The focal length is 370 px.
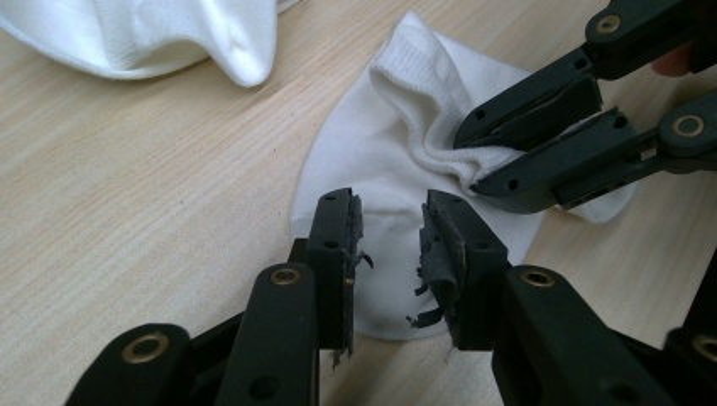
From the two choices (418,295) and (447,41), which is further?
(447,41)

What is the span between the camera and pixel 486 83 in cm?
13.6

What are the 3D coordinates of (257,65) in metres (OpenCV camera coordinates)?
(-0.036, -0.049, 0.131)

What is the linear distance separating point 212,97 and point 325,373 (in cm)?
10.1

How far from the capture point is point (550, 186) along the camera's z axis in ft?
0.314

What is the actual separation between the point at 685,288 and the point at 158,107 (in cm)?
18.8

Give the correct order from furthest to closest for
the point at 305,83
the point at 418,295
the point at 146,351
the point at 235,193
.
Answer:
the point at 305,83 → the point at 235,193 → the point at 418,295 → the point at 146,351

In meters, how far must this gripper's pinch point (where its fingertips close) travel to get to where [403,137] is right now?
0.029

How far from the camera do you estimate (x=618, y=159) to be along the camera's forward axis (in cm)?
8.8

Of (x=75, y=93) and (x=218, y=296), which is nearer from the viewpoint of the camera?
(x=218, y=296)

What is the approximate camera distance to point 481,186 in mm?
104

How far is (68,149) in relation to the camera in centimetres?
12.0

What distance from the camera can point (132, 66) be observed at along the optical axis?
12.5cm

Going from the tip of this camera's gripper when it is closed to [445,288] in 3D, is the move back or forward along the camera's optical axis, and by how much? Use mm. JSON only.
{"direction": "back", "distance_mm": 39}

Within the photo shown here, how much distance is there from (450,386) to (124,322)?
0.300ft

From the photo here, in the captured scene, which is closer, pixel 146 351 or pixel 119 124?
pixel 146 351

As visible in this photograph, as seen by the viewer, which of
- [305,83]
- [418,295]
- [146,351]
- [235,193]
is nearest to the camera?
[146,351]

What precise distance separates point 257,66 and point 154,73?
36mm

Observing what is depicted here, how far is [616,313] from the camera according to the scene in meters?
0.112

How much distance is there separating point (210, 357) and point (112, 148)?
0.094 meters

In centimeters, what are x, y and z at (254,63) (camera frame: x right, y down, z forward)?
(-3.7, -5.0, 13.1)

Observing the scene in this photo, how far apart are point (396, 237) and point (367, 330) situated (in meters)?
0.027

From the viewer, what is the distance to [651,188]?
5.21 inches

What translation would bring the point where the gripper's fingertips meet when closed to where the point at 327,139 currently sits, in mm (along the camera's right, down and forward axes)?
(-20, -29, 9)

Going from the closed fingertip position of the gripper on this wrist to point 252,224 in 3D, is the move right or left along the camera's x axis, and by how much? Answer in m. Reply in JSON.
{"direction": "left", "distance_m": 0.043}

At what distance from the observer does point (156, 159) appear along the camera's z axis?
0.397 feet

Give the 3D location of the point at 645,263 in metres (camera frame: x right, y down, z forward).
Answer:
(0.095, 0.020, 0.120)
